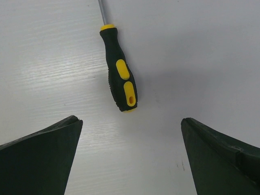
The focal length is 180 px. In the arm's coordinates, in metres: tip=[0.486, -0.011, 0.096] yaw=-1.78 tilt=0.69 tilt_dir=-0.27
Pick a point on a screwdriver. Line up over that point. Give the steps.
Screwdriver: pixel (120, 79)
Going straight down, the gripper lands at: (129, 104)
Gap right in the picture ≈ -0.009 m
Gap up in the picture ≈ 0.029 m
Picture right, in the arm's axes = (cos(yaw), sin(yaw)) = (cos(-1.78), sin(-1.78)) = (-0.208, -0.978)
Picture up, in the arm's axes = (-sin(yaw), cos(yaw)) = (0.978, -0.208)
Move = gap right × picture right + gap up × picture up = -0.009 × (-0.208, -0.978) + 0.029 × (0.978, -0.208) = (0.030, 0.003) m
Goal = tip + move = (0.486, -0.011) + (0.030, 0.003) = (0.516, -0.008) m
Distance to move = √(0.030² + 0.003²) = 0.030 m
Lined up to begin with (within 0.02 m)? 0.030 ≥ 0.02, so no
